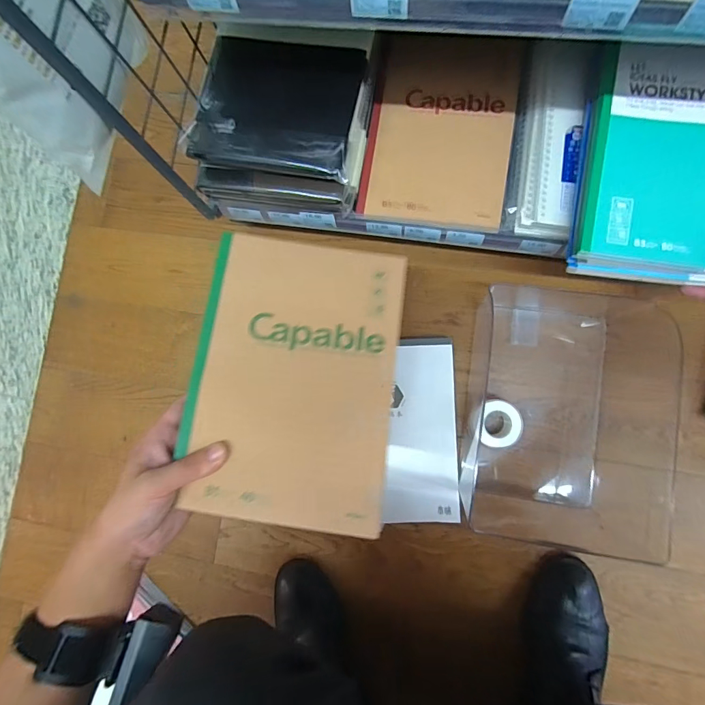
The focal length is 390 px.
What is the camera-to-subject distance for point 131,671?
29.2 cm

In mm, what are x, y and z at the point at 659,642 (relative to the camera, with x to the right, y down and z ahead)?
(405, 383, 519)

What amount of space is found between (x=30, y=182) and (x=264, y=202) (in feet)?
1.720

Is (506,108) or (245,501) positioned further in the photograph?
(506,108)

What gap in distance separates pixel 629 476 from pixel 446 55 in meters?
0.605

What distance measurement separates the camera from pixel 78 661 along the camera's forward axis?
27.9cm

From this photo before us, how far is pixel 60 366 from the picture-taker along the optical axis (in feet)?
2.192

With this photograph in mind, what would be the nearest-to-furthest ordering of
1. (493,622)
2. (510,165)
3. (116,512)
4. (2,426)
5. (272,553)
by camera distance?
(116,512) → (510,165) → (493,622) → (272,553) → (2,426)

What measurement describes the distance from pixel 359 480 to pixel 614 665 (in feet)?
1.663

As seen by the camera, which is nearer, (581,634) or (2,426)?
(581,634)

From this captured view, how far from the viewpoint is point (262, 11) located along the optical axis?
34.0 cm

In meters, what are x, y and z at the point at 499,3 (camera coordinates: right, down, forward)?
(0.114, -0.271, 0.306)

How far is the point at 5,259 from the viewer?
69.9 cm

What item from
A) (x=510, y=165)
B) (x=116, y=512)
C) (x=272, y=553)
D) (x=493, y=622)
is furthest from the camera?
(x=272, y=553)

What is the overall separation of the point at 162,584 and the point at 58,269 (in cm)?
55.6

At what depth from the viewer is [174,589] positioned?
60.4 centimetres

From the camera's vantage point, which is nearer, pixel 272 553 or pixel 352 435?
pixel 352 435

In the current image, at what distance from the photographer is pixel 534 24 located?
1.023 feet

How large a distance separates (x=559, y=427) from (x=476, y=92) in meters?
0.456

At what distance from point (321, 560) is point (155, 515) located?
0.341 m

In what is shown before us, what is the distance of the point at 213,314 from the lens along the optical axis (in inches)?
14.17

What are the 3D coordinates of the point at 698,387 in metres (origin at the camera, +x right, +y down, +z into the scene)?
(0.468, 0.047, 0.532)

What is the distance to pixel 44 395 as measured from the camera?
0.665 m
